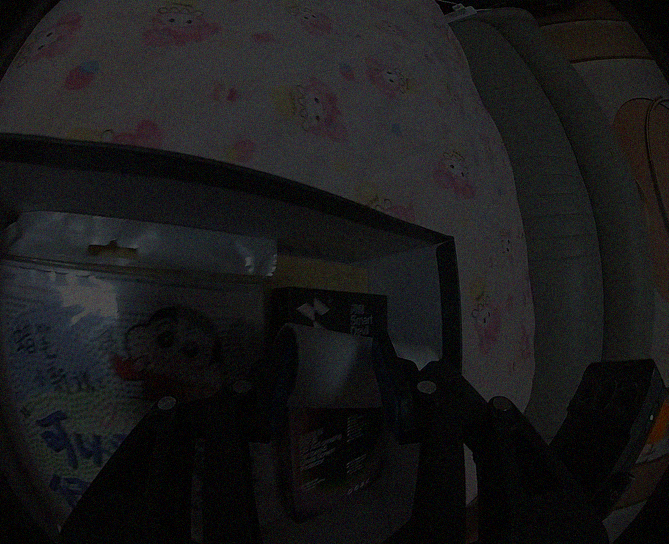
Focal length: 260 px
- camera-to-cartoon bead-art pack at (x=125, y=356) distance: 3.4 inches
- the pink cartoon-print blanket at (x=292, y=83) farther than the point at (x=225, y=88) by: 1.8 inches
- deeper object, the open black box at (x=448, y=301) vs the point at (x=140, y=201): the open black box at (x=448, y=301)
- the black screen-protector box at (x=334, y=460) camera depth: 6.2 inches
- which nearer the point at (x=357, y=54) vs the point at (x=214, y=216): the point at (x=214, y=216)
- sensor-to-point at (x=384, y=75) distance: 11.6 inches
